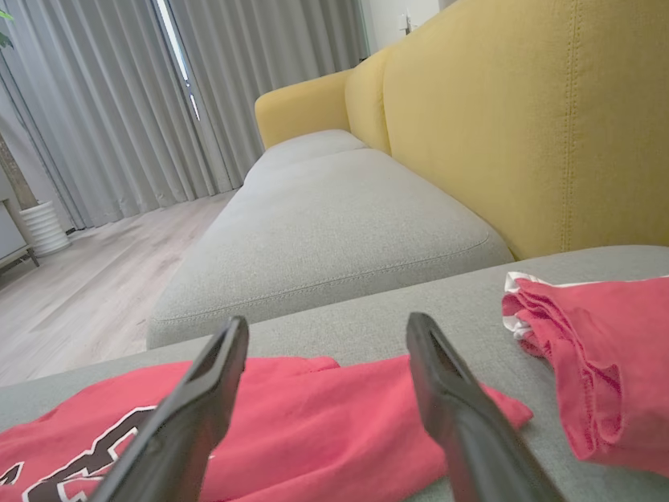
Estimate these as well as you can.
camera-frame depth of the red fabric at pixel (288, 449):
0.20m
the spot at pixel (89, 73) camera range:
3.24m
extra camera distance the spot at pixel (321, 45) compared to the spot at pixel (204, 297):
2.73m
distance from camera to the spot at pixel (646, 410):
0.14m
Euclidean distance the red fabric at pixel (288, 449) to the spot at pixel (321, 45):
3.55m
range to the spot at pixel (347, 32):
3.29m
